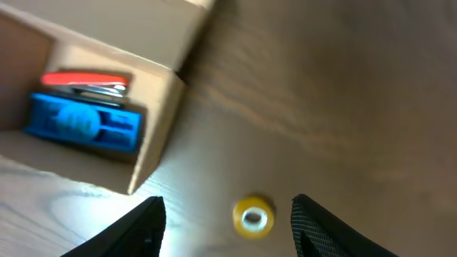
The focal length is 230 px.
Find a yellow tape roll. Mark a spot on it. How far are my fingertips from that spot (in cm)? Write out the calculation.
Where the fingertips would meet: at (225, 212), depth ≈ 9.5 cm
Yellow tape roll: at (253, 210), depth ≈ 33.4 cm
Forward = object depth − fingertip depth = 33.4 − 9.5 = 23.9 cm
Right of the fingertips ≈ 3.9 cm
Down from the fingertips ≈ 8.5 cm
Total distance = √(forward² + right² + down²) = √(23.9² + 3.9² + 8.5²) = 25.7 cm
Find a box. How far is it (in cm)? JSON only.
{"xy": [119, 36], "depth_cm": 23.6}
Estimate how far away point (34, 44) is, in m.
0.285
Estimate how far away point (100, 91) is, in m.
0.308
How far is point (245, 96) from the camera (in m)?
0.334
